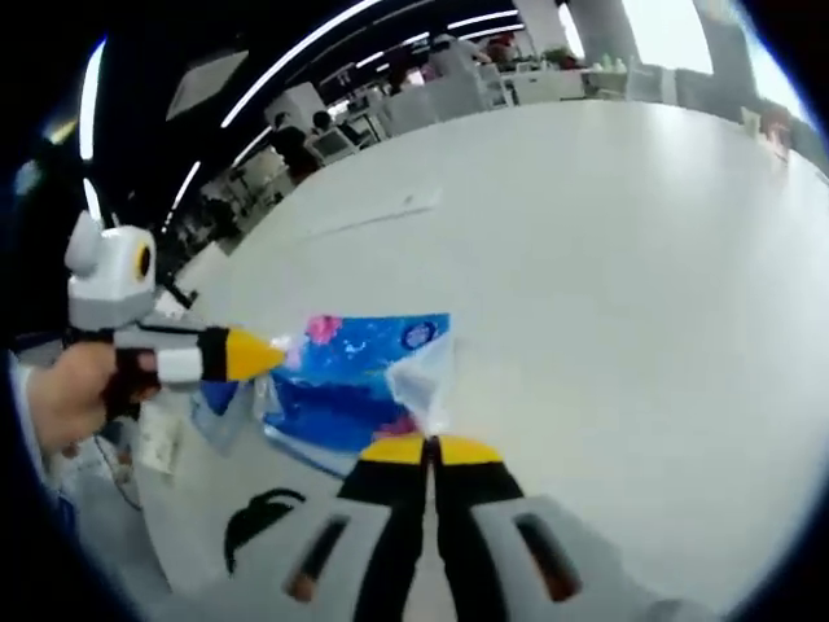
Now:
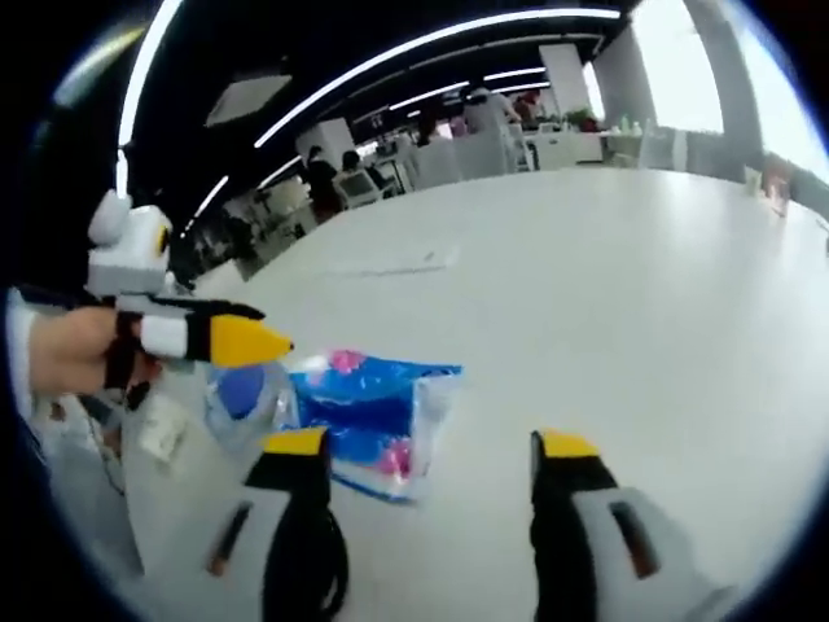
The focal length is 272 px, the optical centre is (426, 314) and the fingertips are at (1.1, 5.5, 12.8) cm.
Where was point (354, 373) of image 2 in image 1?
[332, 343]
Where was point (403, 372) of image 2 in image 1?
[383, 333]
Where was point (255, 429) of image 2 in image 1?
[238, 421]
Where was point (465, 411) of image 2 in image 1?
[461, 370]
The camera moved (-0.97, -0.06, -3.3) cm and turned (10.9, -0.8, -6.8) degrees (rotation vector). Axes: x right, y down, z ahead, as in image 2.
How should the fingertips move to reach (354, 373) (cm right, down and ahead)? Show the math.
In image 1: (332, 343)
Lens distortion: small
Without the rotation = (332, 343) rotated by (-10.9, 0.8, 6.8) degrees = (327, 385)
Shift in x = 327 − 354 = -27 px
Pixels from centre = 327 − 426 = -99 px
Depth = (focal length × move right − pixels from centre × move ahead) / shift = (272 × (-0.97) − (-99) × (-3.3)) / (-27) = (-263.84 − 326.7) / (-27) = -590.54 / (-27) = 21.9 cm
Right of the camera ≈ -6.0 cm
Down from the camera ≈ 5.0 cm
From the fingertips = (right, down, depth) − fingertips = (-6.0, 5.0, 21.9) − (1.1, 5.5, 12.8) = (-7.1, -0.5, 9.1) cm
Would the fingertips close on that exact spot? no
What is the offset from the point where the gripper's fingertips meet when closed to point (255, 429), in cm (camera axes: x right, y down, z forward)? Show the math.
In image 1: (238, 421)
Lens distortion: too large to triangulate
Depth by eye ≈ 21.8 cm
Right of the camera ≈ -17.3 cm
Down from the camera ≈ 11.6 cm
From the fingertips = (right, down, depth) − fingertips = (-17.3, 11.6, 21.8) − (1.1, 5.5, 12.8) = (-18.4, 6.1, 9.0) cm
Would the fingertips close on that exact spot? no
